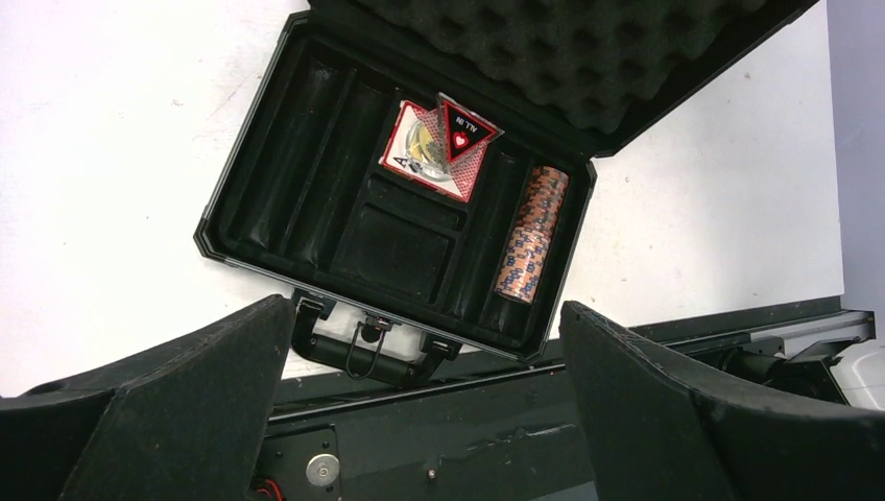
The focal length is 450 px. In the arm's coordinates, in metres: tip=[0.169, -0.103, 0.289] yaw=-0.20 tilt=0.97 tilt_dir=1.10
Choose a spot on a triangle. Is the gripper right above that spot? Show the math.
Triangle: at (469, 130)
Where the gripper would land: (329, 285)
Error right in the picture ≈ 0.120 m
Error up in the picture ≈ 0.139 m
Picture right, in the arm's axes = (cos(yaw), sin(yaw)) = (cos(-0.20), sin(-0.20)) = (0.980, -0.199)
Picture up, in the arm's axes = (-sin(yaw), cos(yaw)) = (0.199, 0.980)
Move = error right × picture right + error up × picture up = 0.120 × (0.980, -0.199) + 0.139 × (0.199, 0.980) = (0.145, 0.112) m
Goal = tip + move = (0.169, -0.103) + (0.145, 0.112) = (0.314, 0.009) m
Distance to move = √(0.145² + 0.112²) = 0.183 m
Lined up (within 0.02 m)? 0.183 ≥ 0.02, so no
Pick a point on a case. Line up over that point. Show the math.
Case: at (573, 70)
Where the gripper would land: (329, 285)
Error right in the picture ≈ 0.207 m
Error up in the picture ≈ 0.194 m
Picture right, in the arm's axes = (cos(yaw), sin(yaw)) = (cos(-0.20), sin(-0.20)) = (0.980, -0.199)
Picture up, in the arm's axes = (-sin(yaw), cos(yaw)) = (0.199, 0.980)
Move = error right × picture right + error up × picture up = 0.207 × (0.980, -0.199) + 0.194 × (0.199, 0.980) = (0.241, 0.149) m
Goal = tip + move = (0.169, -0.103) + (0.241, 0.149) = (0.410, 0.046) m
Distance to move = √(0.241² + 0.149²) = 0.283 m
Lined up before moving (within 0.02 m)? 0.283 ≥ 0.02, so no
